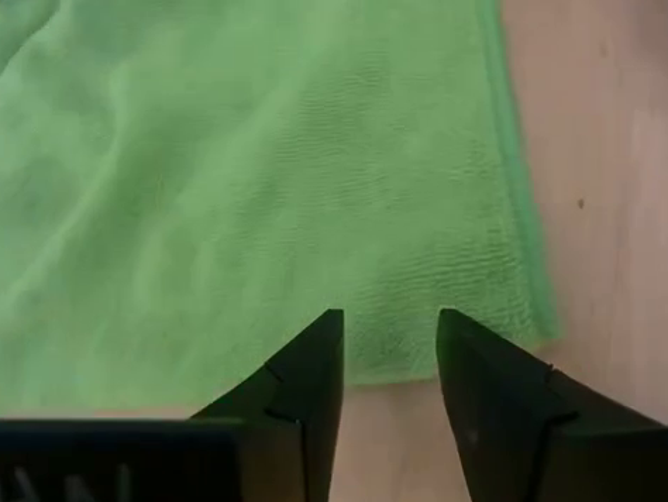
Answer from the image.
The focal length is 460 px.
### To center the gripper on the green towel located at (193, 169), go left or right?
left

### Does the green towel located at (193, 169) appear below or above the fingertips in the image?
above

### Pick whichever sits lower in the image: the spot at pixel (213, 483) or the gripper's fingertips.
the spot at pixel (213, 483)

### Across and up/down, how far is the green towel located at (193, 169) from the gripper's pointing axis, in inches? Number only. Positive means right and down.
[-2.5, -1.2]

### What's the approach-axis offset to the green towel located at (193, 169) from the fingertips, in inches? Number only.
2.6

